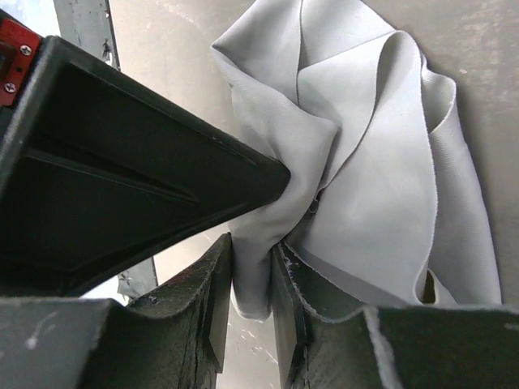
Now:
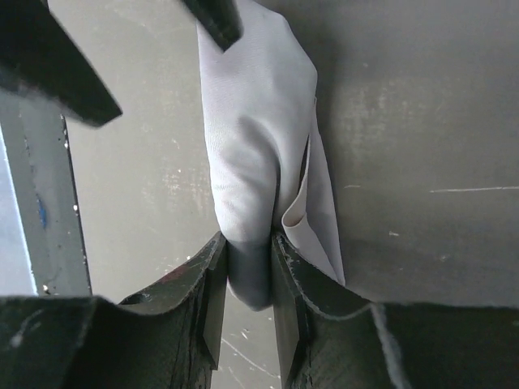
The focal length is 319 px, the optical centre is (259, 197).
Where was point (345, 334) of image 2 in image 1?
on the gripper
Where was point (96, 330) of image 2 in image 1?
on the gripper
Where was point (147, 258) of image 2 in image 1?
hidden
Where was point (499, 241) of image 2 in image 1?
out of view
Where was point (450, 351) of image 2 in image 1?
on the gripper
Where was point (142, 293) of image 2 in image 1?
on the gripper
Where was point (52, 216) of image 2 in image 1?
hidden
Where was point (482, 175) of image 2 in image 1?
out of view
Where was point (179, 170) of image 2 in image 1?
hidden
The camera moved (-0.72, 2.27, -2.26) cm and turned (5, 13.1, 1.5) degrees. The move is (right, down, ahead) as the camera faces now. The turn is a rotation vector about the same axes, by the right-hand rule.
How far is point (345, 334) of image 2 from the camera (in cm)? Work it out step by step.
Match in image 1: it moves with the camera, so can't triangulate
Depth ≈ 4.4 cm
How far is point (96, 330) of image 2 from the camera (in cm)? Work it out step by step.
Match in image 1: it moves with the camera, so can't triangulate
Depth ≈ 3.3 cm
